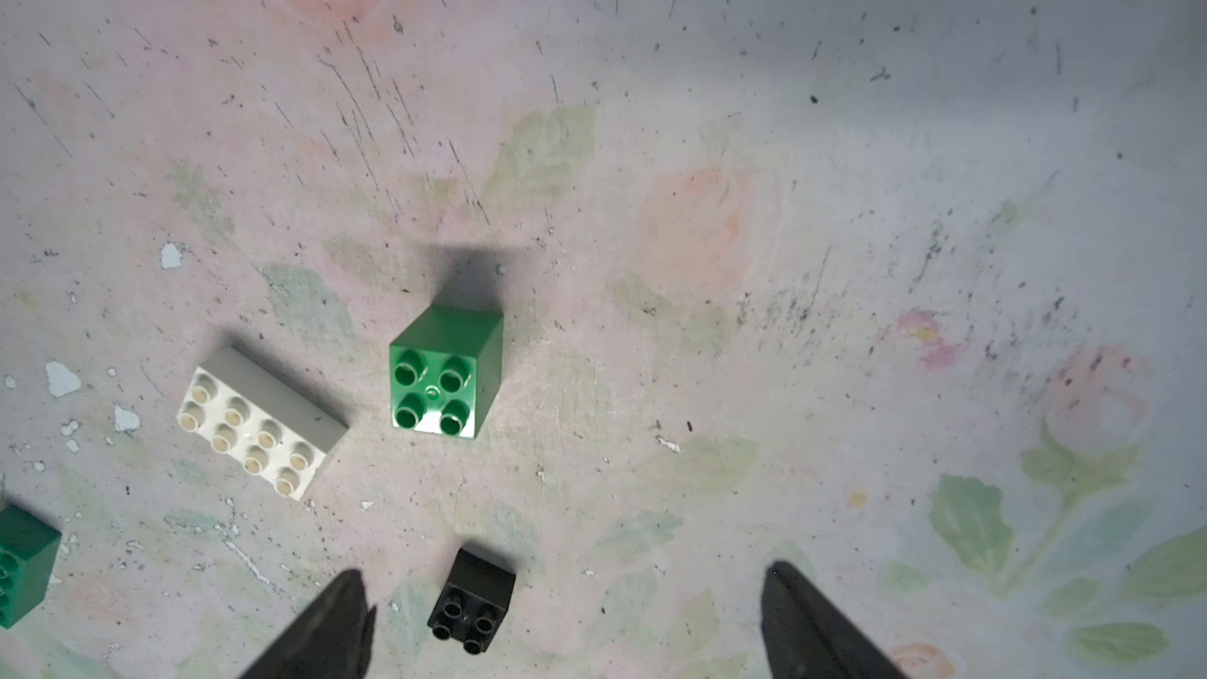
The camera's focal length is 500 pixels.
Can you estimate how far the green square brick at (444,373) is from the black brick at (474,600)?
Around 4.8 inches.
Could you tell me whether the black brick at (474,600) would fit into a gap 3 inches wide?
yes
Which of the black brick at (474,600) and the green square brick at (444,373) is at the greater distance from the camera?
Farther: the black brick
